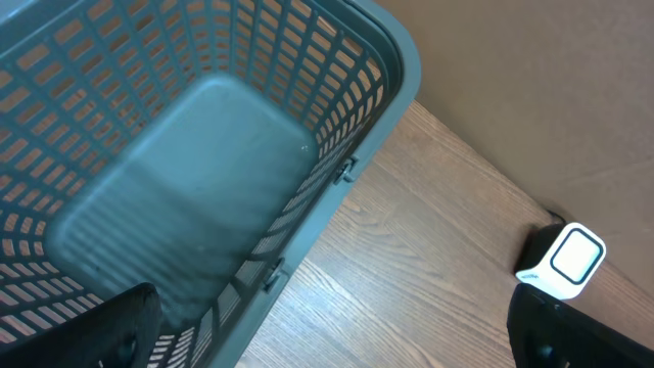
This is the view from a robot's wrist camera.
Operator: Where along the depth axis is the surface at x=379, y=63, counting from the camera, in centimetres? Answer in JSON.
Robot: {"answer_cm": 34.8}
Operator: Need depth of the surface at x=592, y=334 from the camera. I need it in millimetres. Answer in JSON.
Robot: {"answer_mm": 65}
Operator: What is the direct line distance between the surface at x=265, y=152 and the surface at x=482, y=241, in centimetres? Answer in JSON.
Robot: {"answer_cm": 42.8}
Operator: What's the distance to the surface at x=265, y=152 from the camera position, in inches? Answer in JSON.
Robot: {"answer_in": 20.9}
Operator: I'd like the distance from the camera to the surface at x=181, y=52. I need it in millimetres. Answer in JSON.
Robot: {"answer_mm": 450}
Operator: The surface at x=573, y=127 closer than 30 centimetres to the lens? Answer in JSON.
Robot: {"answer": false}
